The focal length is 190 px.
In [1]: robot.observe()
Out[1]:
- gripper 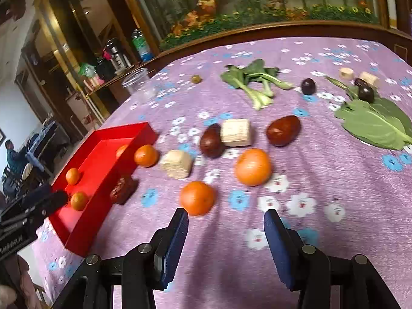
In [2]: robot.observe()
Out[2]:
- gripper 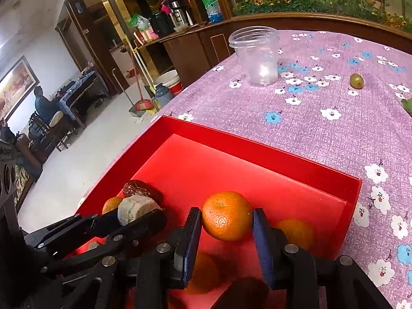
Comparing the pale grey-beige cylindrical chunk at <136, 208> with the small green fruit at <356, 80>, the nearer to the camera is the pale grey-beige cylindrical chunk.
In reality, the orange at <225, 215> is 3.1 centimetres wide.
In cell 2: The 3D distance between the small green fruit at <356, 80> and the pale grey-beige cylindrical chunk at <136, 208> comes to 31.6 centimetres.
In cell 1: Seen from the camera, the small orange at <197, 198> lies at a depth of 15.9 centimetres.
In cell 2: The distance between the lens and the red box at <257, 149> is 15.6 centimetres.
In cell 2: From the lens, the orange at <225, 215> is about 10.6 centimetres away.
